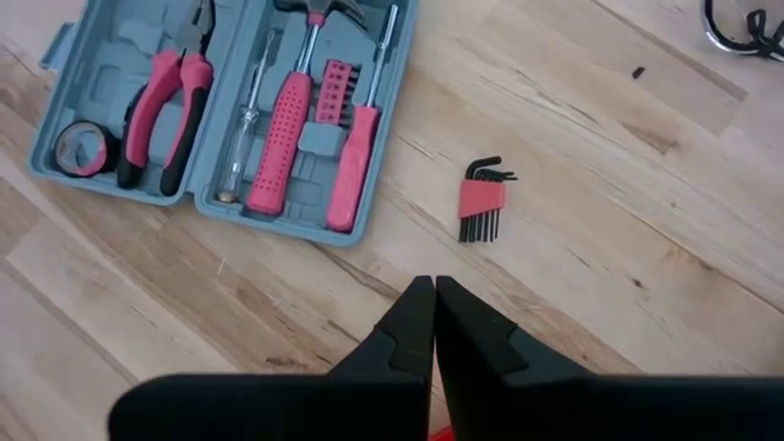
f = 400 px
**Question:** Horizontally, is the pink tape measure to the left or right of the gripper in the frame?
**Answer:** left

**Question:** Would moving the gripper left take it toward the tool case at (104,48)? Yes or no?
**Answer:** Yes

**Question:** Would moving the gripper ahead by 34 cm carry its fingertips past the tool case at (104,48)? Yes or no?
**Answer:** Yes

**Question:** Take the pink tape measure as the reference point: in the frame, is the tool case at (104,48) up or down from it?
**Answer:** up

